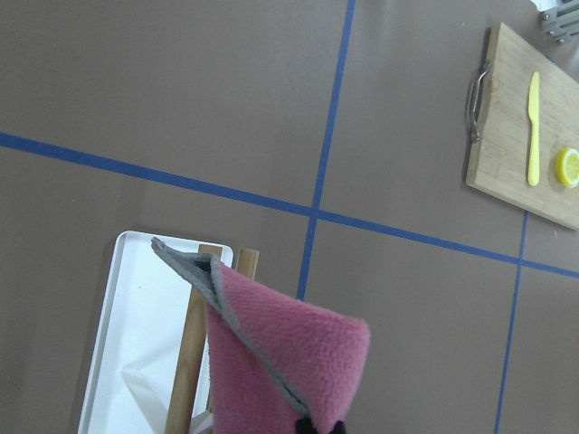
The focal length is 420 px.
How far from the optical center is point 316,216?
463mm

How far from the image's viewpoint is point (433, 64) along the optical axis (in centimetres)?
55.1

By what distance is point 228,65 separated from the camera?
16.01 inches

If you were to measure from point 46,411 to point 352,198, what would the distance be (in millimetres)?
356

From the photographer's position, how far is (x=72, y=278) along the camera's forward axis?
0.342 meters

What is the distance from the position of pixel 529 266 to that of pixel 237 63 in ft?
1.830

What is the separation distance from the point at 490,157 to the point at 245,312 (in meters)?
0.522

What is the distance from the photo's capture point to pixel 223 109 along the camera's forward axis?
1.331 ft

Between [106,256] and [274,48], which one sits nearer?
[106,256]

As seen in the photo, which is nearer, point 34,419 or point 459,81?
point 34,419

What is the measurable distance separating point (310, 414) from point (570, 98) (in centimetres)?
75.9

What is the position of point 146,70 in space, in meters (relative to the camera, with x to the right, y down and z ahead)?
(-0.126, -0.131, 0.368)

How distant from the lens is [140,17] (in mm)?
364

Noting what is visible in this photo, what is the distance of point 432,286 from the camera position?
559 millimetres

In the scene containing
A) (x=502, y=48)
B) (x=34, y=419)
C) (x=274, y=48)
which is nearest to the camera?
(x=34, y=419)

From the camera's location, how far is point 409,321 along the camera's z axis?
53.9 cm

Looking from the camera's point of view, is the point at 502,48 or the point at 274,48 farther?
the point at 502,48

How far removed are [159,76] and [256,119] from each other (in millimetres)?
99

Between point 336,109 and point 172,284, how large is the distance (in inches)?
10.21

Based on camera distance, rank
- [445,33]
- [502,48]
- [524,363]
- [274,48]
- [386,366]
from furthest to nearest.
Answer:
[524,363] → [502,48] → [445,33] → [386,366] → [274,48]

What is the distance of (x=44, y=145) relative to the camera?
1.084 ft

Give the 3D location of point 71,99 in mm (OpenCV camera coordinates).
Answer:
(-176, -97, 339)

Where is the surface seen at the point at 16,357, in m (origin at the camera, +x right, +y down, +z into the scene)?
(-0.211, 0.107, 0.324)
